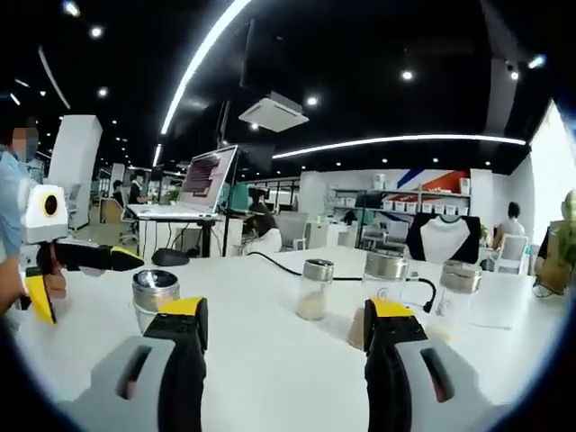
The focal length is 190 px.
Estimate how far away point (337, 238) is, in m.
3.547
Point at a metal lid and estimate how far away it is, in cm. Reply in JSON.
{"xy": [317, 269], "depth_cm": 25.5}
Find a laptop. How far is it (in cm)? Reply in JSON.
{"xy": [209, 168], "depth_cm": 65.3}
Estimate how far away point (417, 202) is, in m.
3.909
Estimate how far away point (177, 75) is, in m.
2.077
